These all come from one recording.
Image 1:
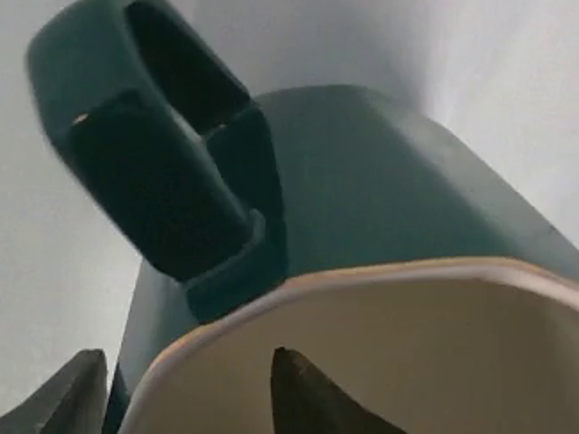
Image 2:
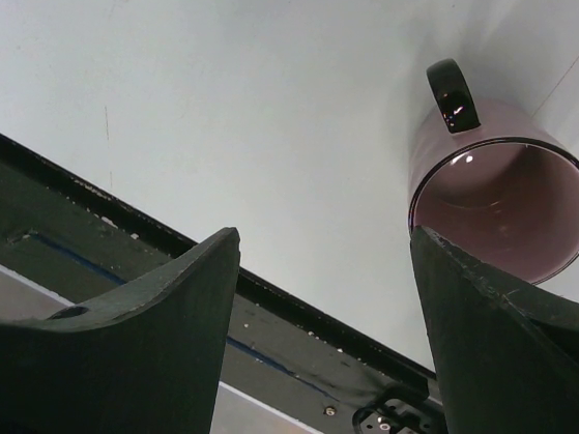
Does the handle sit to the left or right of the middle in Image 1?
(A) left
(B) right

(A)

